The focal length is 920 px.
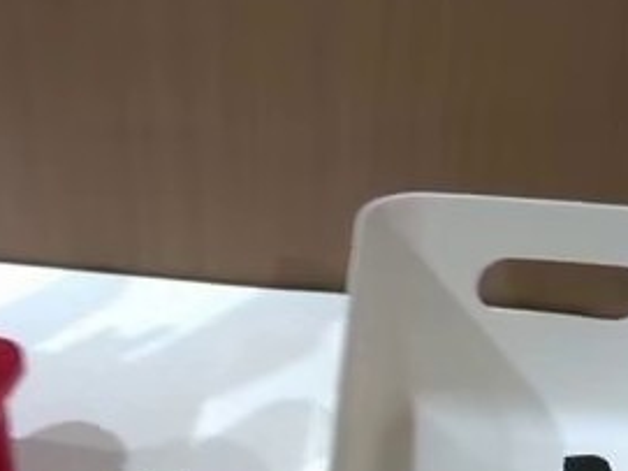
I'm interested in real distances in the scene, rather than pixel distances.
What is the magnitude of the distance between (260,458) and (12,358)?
121 mm

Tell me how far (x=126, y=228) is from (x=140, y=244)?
13 mm

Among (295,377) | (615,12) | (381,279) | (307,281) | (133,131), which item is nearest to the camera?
(381,279)

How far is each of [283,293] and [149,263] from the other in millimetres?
83

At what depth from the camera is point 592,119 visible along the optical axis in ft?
1.503

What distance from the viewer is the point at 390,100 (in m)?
0.470

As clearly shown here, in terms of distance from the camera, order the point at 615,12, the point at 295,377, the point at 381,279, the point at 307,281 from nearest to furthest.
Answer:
the point at 381,279 → the point at 615,12 → the point at 295,377 → the point at 307,281

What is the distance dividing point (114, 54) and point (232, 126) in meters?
0.072

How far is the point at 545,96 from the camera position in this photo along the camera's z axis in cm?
45.5

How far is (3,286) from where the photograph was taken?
1.758 ft

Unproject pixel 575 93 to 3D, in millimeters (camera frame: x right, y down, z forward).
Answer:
(132, -71, 452)

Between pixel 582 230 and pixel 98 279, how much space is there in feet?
0.947

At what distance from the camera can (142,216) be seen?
1.739ft

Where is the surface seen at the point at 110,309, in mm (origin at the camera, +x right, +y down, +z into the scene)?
(-114, 41, 519)

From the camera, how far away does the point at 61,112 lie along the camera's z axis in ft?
1.647

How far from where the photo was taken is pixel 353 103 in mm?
474

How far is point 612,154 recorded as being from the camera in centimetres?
46.7

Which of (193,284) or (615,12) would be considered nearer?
(615,12)

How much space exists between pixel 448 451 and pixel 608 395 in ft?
0.267

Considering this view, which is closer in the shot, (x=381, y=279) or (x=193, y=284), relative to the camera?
(x=381, y=279)

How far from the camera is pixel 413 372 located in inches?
17.05

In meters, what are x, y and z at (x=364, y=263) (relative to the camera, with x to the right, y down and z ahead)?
(0.021, 0.011, 0.369)

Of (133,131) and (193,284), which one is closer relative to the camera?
(133,131)
